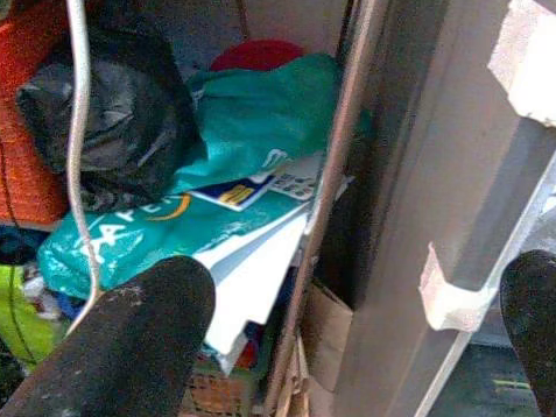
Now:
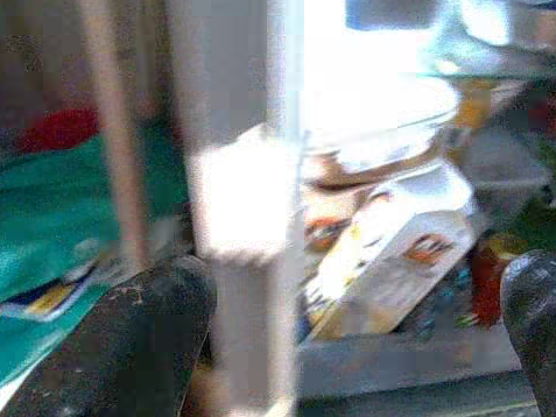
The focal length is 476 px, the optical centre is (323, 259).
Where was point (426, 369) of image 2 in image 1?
hidden
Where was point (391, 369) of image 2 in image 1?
hidden
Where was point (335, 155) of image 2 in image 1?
hidden
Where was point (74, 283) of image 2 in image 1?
[254, 186]
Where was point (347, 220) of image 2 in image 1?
hidden
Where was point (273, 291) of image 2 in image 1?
[535, 178]
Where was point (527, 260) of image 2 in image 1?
on the gripper
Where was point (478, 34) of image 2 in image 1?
out of view
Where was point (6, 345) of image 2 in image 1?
[199, 224]
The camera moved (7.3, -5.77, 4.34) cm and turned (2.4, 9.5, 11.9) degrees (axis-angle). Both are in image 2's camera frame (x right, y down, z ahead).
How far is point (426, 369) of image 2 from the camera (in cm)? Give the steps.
In image 1: hidden, so can't triangulate
Depth by eye: about 51.8 cm
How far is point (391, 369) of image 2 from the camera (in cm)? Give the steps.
In image 1: hidden, so can't triangulate
Depth by eye: about 50.3 cm
